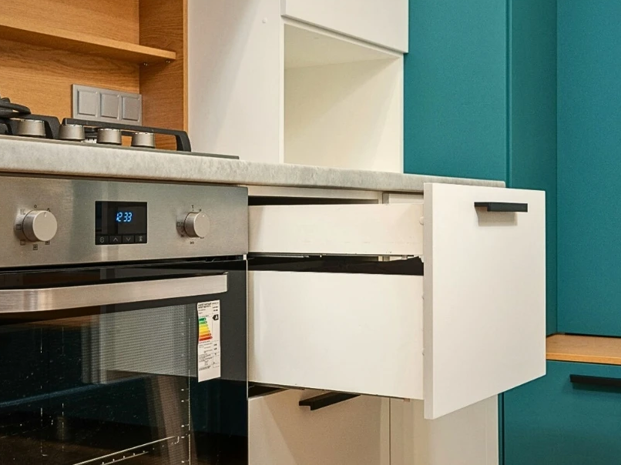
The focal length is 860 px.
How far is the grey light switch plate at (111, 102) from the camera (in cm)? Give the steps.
Edges: (71, 101), (142, 109)
True span ≈ 16.7 cm
Span in the image = √((142 - 71)² + (109 - 101)²) = 71 px
Depth = focal length × true span / span in the image = 860 × 16.7 / 71 = 202.3 cm
